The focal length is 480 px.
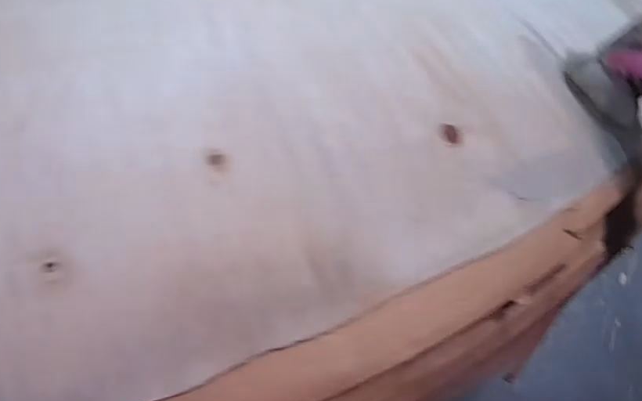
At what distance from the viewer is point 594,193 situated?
366 millimetres

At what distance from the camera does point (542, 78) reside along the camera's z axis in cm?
42.9

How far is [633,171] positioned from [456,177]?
21.2 cm

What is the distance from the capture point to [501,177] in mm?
355

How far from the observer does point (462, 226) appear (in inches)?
12.88

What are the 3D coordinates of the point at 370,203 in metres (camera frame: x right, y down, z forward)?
(0.033, 0.003, 0.322)

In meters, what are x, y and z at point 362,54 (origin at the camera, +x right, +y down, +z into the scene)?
(0.036, -0.123, 0.394)

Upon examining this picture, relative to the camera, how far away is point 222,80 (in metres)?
0.348

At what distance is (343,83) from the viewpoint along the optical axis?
1.221 ft

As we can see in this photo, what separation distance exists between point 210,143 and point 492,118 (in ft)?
0.765

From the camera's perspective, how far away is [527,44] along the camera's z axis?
0.453 m

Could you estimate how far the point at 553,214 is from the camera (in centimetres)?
34.8

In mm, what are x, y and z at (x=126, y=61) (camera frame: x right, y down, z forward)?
(-151, -103, 338)

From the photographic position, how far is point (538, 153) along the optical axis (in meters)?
0.377
